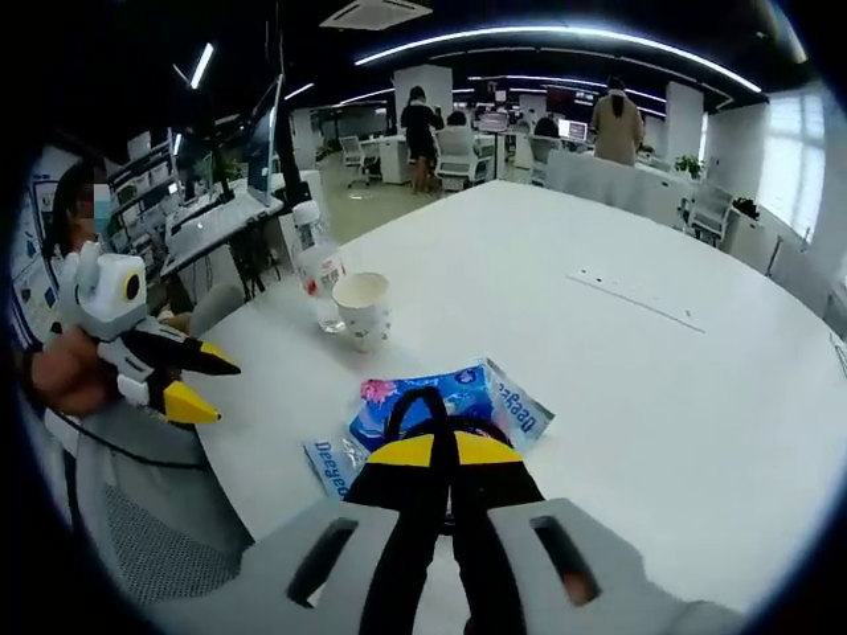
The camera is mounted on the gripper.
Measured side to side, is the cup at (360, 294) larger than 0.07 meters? Nope.
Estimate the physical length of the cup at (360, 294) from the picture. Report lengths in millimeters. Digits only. 95
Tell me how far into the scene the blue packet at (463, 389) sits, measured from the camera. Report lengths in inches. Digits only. 9.4
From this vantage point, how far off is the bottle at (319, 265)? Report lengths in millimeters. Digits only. 304
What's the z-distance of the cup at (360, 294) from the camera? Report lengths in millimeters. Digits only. 334
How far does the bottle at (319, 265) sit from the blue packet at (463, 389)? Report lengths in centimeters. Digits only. 21.2
